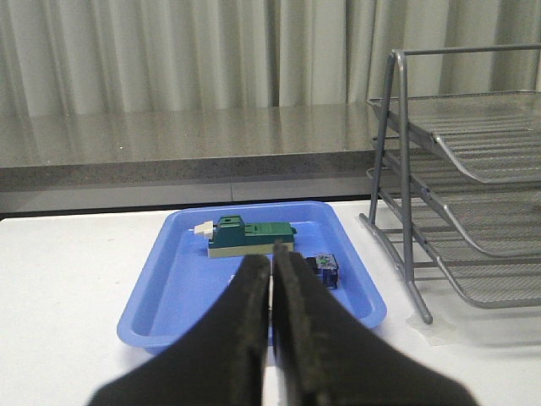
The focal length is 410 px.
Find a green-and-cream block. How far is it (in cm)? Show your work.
Position in the image: (250, 237)
Endpoints: (209, 238), (295, 230)
Apparent size = sqrt((295 - 209)^2 + (238 - 230)^2) = 86 px
True size ≈ 12.0 cm
Depth = focal length * true size / apparent size = 410 * 12.0 / 86 = 57.2 cm
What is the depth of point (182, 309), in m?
0.47
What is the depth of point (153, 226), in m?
0.70
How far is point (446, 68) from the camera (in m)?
1.35
